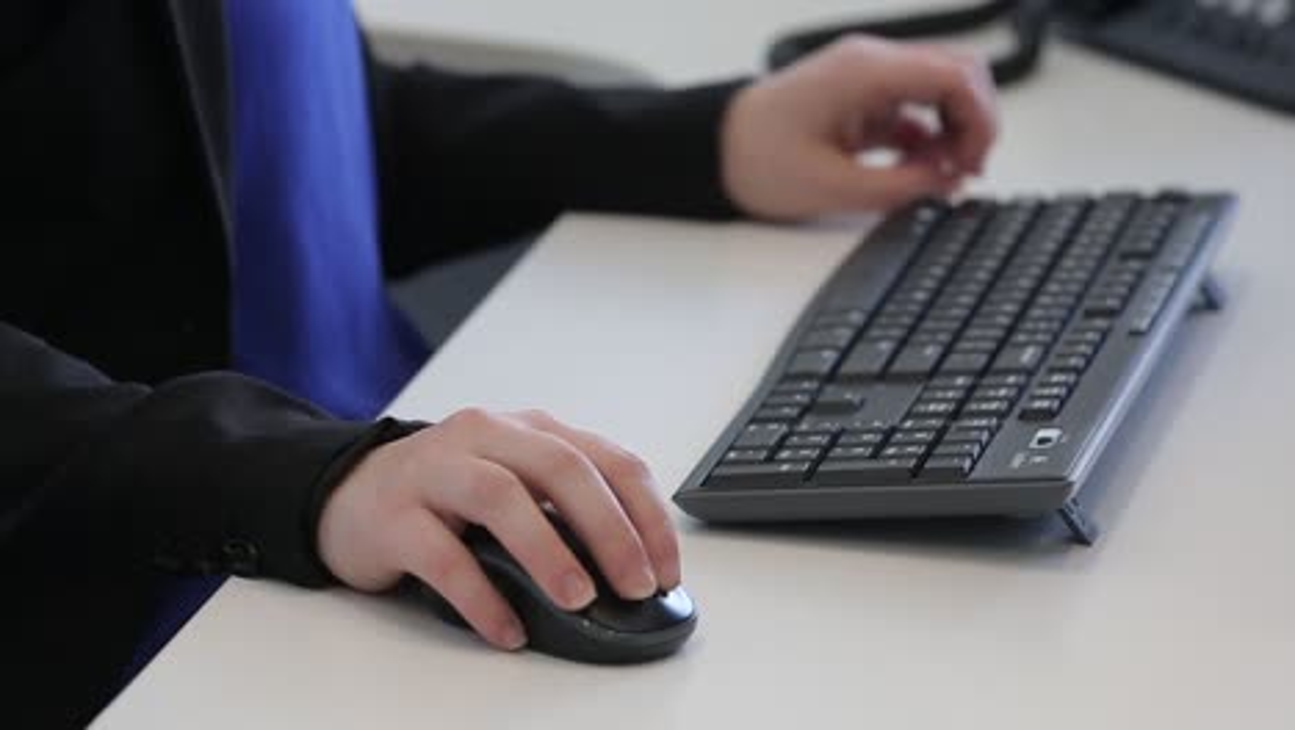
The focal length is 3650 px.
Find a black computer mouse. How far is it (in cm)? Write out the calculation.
Position in the image: (582, 626)
Opposite edges: (410, 579), (687, 640)
Span in pixels = √((687 - 410)² + (640 - 579)²) = 284 px
True span ≈ 10.3 cm
Depth = focal length · true span / span in pixels = 3650 · 10.3 / 284 = 132.4 cm
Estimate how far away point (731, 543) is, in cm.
140.8
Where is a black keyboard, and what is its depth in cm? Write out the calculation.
Position in the image: (964, 360)
Opposite edges: (687, 510), (1229, 217)
Span in pixels = √((1229 - 687)² + (510 - 217)²) = 616 px
True span ≈ 25.3 cm
Depth = focal length · true span / span in pixels = 3650 · 25.3 / 616 = 149.9 cm
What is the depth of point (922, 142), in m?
1.78
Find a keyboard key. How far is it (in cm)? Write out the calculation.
Position in the image: (759, 476)
Opposite edges: (706, 479), (809, 468)
Span in pixels = √((809 - 706)² + (479 - 468)²) = 104 px
True span ≈ 4.0 cm
Depth = focal length · true span / span in pixels = 3650 · 4.0 / 104 = 140.4 cm
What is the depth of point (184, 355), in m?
1.64
